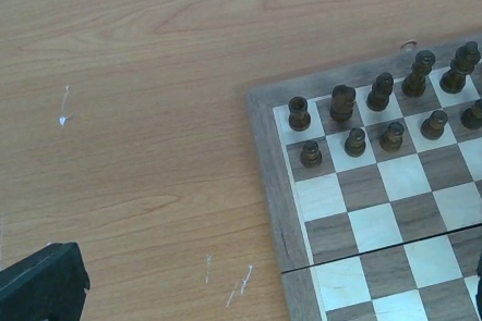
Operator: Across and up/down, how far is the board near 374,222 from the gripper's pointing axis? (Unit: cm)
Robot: 6.5 cm to the right; 11.8 cm down.
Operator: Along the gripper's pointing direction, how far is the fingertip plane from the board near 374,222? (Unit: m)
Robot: 0.163 m.
